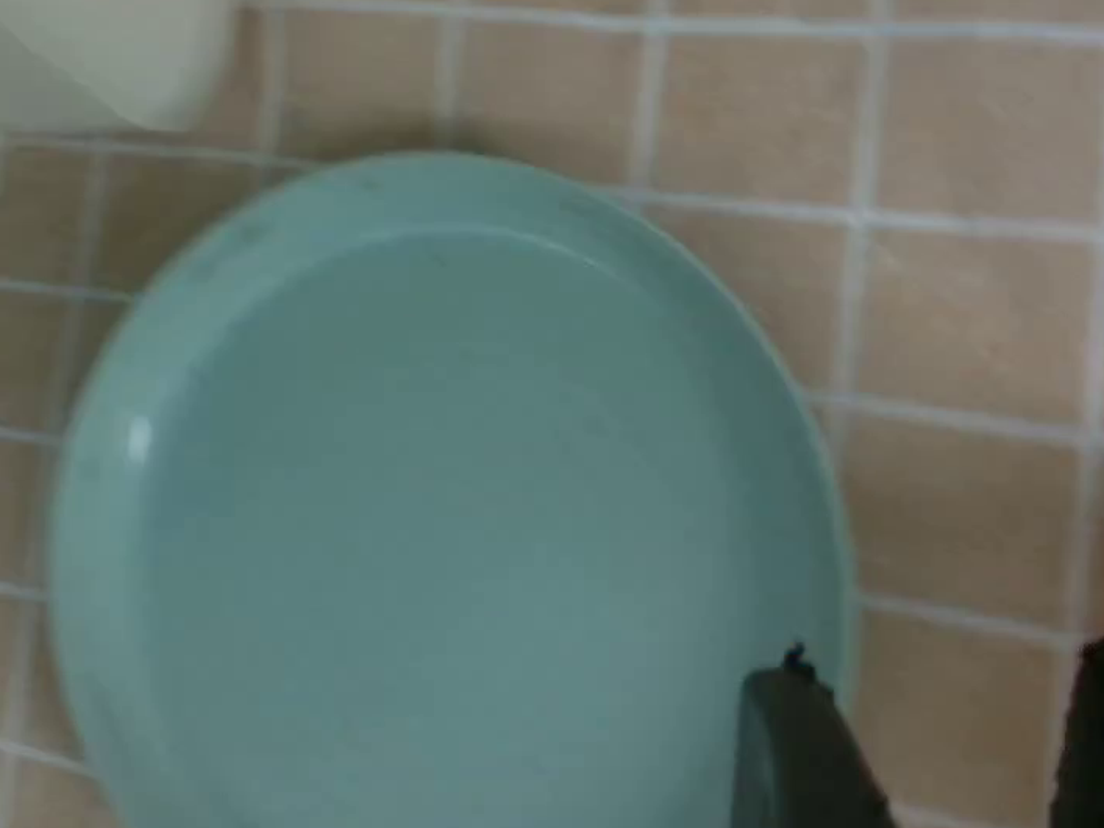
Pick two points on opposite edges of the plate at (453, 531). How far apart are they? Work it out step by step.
True size ≈ 18.9 cm
Edges: (52, 560), (848, 560)
Size in the image = 848 − 52 = 796 px
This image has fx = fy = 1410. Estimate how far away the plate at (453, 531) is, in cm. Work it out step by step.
Depth = focal length × true size ÷ size in the image = 1410 × 18.9 ÷ 796 = 33.5 cm
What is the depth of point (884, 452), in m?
0.30
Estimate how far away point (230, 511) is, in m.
0.35
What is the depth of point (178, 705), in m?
0.35
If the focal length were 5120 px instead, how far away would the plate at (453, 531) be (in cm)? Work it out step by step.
Depth = focal length × true size ÷ size in the image = 5120 × 18.9 ÷ 796 = 121.6 cm
